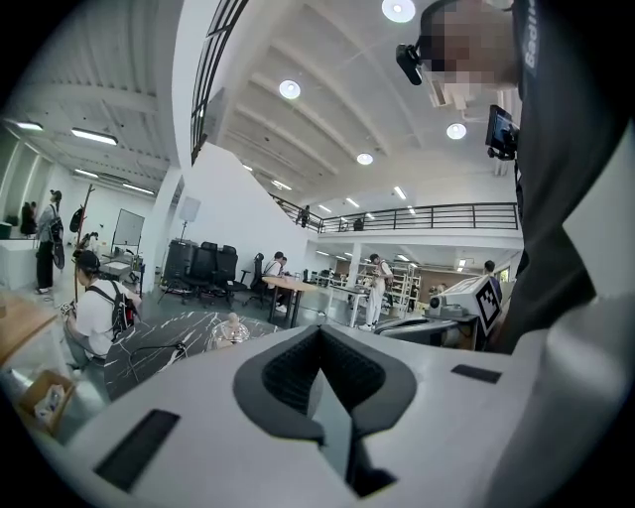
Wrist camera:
Is pixel (191, 217) farther from the camera than pixel (435, 286)? Format: JSON
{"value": false}
Is pixel (332, 320) farther from the camera than pixel (394, 222)? Format: JSON
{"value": false}
Given 2.9 metres, is pixel (429, 184) nearer the camera than that? Format: JSON
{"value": false}
Find the real distance, not the image one, between pixel (234, 236) and pixel (332, 320). Answer in meters. Format: JSON
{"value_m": 3.24}
Estimate depth: pixel (346, 118). Answer in meters. Format: JSON
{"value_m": 3.75}
Tell me the distance from the viewpoint to pixel (234, 236). Answer in meters. Format: JSON
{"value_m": 3.59}
Please give distance of pixel (435, 286) from pixel (394, 222). Answer in meters. Format: JSON
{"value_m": 3.05}
